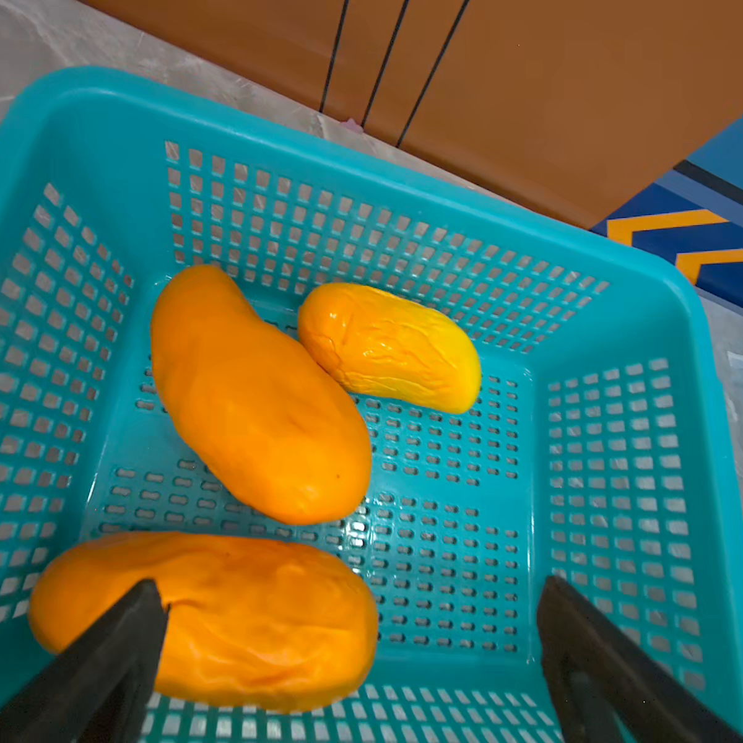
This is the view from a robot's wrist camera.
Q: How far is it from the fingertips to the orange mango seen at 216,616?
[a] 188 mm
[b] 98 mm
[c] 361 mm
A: b
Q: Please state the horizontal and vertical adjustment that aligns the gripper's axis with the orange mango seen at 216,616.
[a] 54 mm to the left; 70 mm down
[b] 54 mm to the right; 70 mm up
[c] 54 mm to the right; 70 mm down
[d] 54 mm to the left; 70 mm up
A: a
